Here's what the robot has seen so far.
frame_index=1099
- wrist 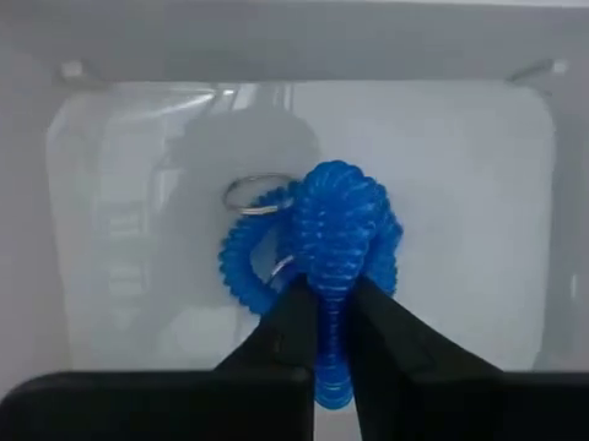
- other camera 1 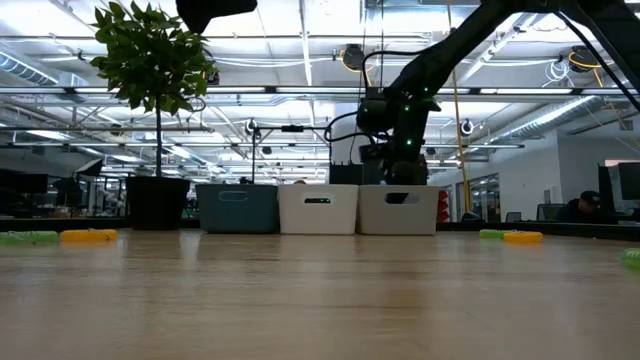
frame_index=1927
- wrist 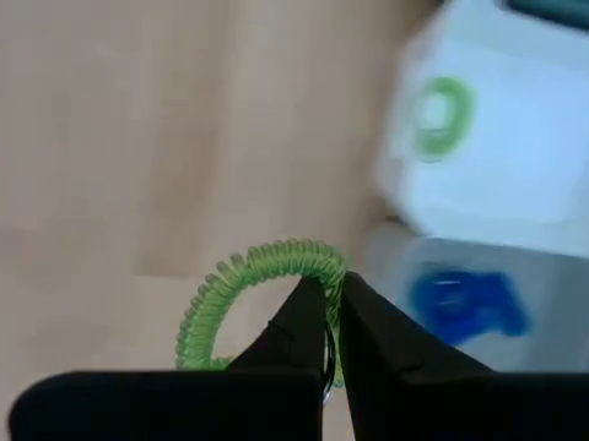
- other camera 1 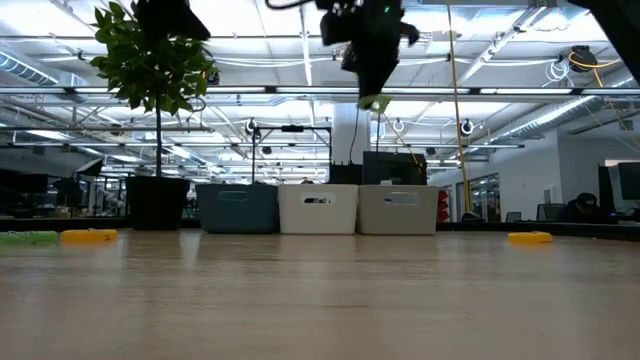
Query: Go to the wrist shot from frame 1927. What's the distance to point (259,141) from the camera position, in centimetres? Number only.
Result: 28.5
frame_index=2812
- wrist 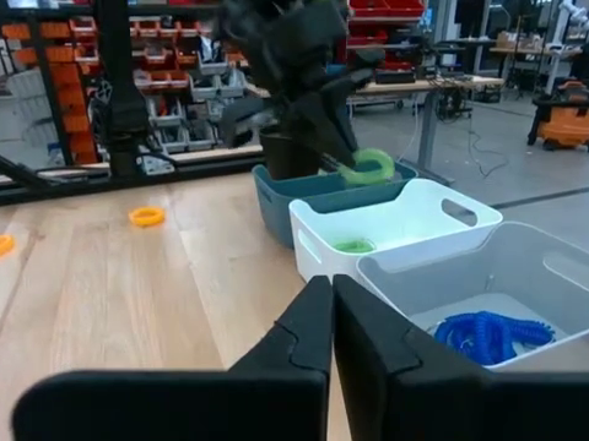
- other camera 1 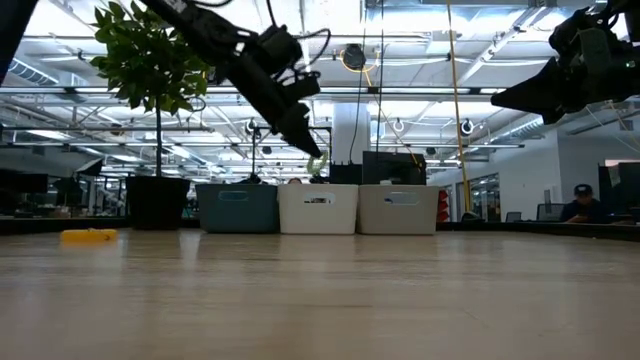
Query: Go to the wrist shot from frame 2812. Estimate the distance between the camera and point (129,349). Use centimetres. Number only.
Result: 34.5
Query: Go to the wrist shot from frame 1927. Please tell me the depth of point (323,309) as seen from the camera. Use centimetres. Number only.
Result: 8.2
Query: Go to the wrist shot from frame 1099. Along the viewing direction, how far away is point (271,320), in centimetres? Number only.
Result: 7.7
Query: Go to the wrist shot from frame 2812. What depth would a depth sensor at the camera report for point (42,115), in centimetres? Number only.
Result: 251.2
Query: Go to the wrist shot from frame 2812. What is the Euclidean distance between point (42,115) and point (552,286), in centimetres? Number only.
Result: 293.4
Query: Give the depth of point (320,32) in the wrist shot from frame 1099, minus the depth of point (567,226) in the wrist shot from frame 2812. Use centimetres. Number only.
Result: -226.3
